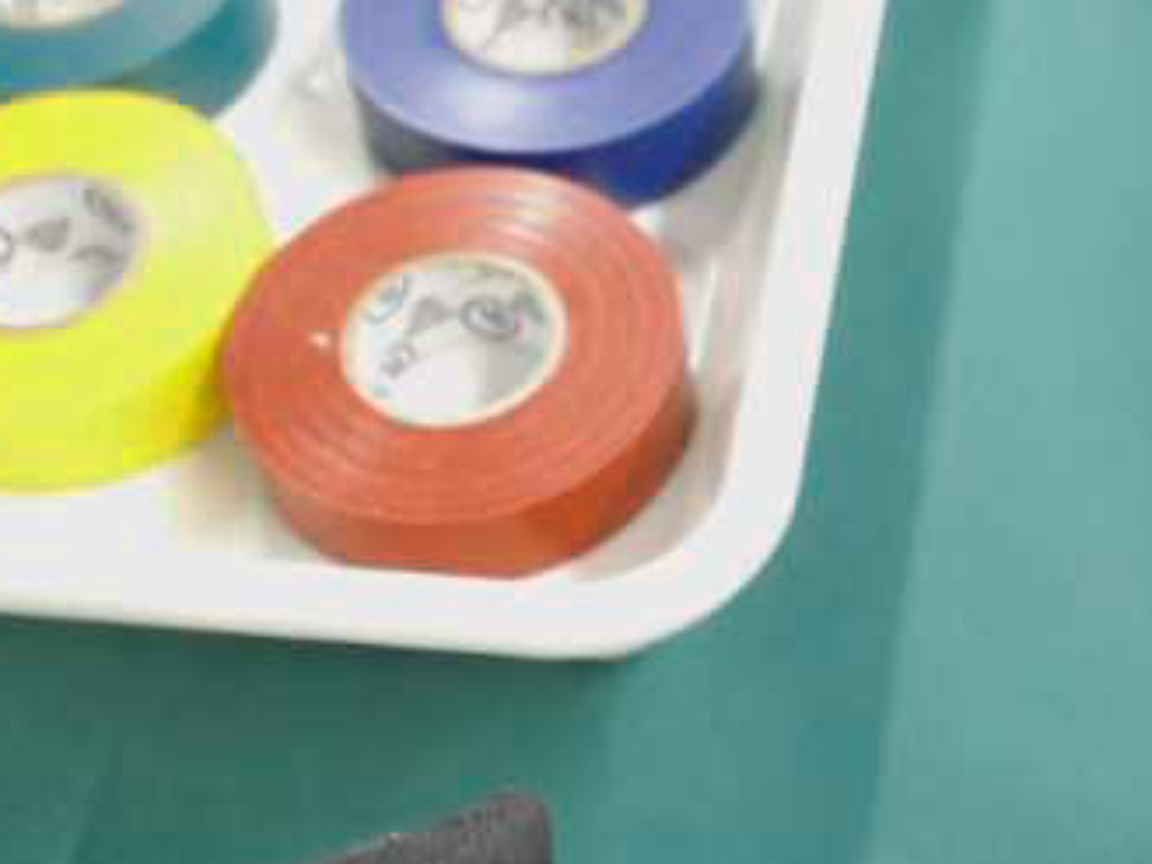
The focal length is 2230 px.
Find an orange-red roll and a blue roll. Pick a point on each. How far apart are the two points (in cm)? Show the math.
Orange-red roll: pixel (460, 358), depth ≈ 36.3 cm
Blue roll: pixel (593, 61), depth ≈ 39.5 cm
Gap across the image ≈ 6.1 cm
Depth gap = 39.5 - 36.3 = 3.2 cm
Total distance = sqrt(gap across the image^2 + depth gap^2) = sqrt(6.1^2 + 3.2^2) = 6.9 cm
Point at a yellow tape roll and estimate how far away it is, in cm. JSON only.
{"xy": [40, 278], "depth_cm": 37.5}
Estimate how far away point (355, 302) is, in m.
0.366
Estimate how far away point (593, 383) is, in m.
0.356
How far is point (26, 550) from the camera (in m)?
0.323
